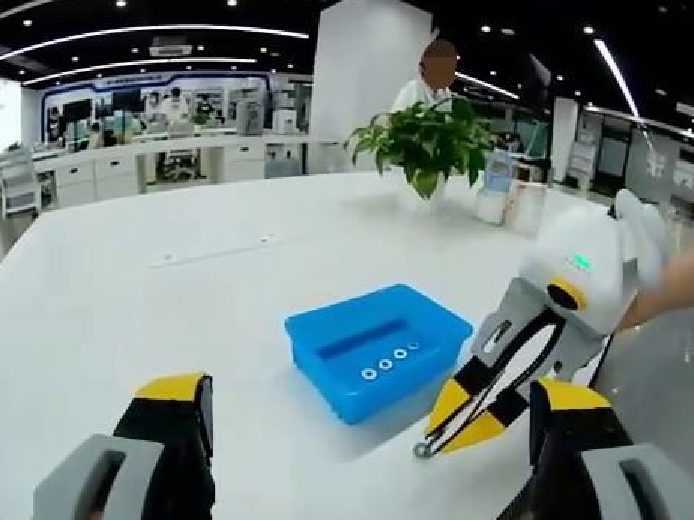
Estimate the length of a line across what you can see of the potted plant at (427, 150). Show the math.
Actual size ≈ 32.8 cm
Edges: (375, 166), (489, 131)
Apparent size = √((489 - 375)² + (166 - 131)²) = 119 px
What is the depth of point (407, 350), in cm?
34.8
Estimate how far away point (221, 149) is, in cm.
247.3
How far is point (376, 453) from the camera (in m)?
0.218
